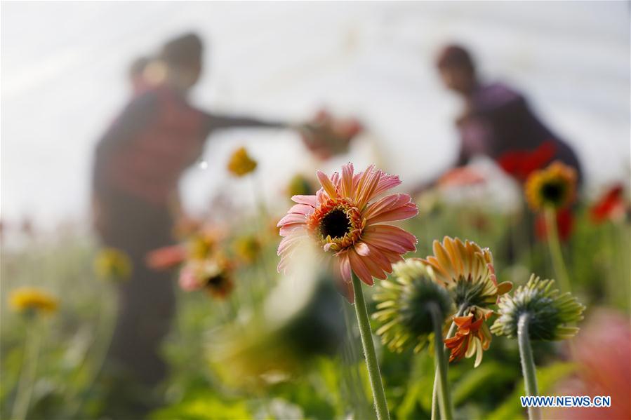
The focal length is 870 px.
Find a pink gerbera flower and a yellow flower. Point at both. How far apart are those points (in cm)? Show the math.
Pink gerbera flower: at (351, 222), depth ≈ 67.0 cm
Yellow flower: at (467, 272), depth ≈ 66.9 cm
Gap across the image ≈ 9.6 cm
Depth gap = 67.0 − 66.9 = 0.1 cm
Total distance = √(gap across the image² + depth gap²) = √(9.6² + 0.1²) = 9.6 cm
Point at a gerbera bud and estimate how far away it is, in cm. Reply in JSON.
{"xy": [409, 306], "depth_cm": 64.0}
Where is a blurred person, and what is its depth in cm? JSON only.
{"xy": [151, 195], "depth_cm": 324.5}
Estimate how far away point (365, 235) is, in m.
0.67
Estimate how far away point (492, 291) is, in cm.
65.4
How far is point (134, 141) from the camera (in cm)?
304.3
